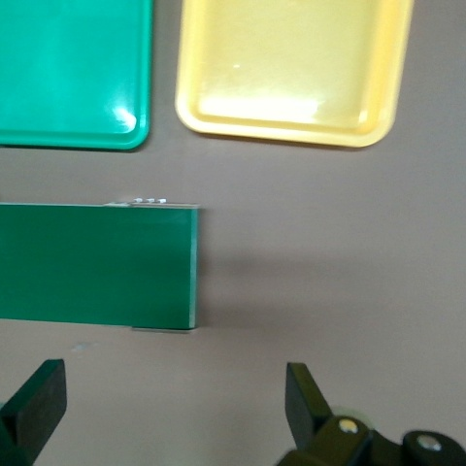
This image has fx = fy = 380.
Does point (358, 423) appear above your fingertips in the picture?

No.

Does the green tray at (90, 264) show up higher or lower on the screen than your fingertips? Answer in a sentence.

In the shot, the green tray at (90, 264) appears higher than the fingertips.

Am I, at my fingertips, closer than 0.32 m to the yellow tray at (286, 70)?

No.

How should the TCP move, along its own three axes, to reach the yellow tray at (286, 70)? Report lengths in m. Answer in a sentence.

Using the gripper's own axes, the move from the fingertips to the yellow tray at (286, 70) is 0.119 m right, 0.232 m up and 0.342 m forward.

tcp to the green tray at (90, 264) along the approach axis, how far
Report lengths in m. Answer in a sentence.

Along where the gripper points, the separation between its tips and the green tray at (90, 264) is 0.300 m.

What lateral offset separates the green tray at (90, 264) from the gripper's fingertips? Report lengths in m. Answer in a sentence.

In the left-right direction, the green tray at (90, 264) is displaced from the claw by 0.126 m left.

